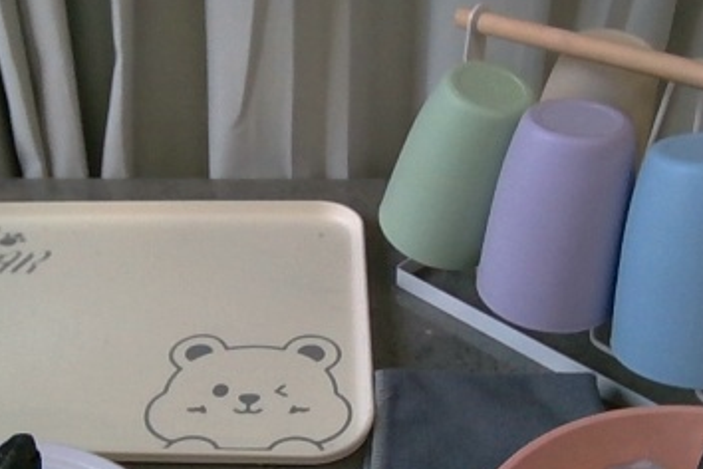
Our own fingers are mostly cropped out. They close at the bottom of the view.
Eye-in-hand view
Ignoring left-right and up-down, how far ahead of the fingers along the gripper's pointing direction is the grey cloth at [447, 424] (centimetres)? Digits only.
24.4

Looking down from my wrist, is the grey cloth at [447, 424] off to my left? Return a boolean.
false

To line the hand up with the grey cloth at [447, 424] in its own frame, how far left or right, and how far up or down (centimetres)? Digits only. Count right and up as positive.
6.6, -20.0

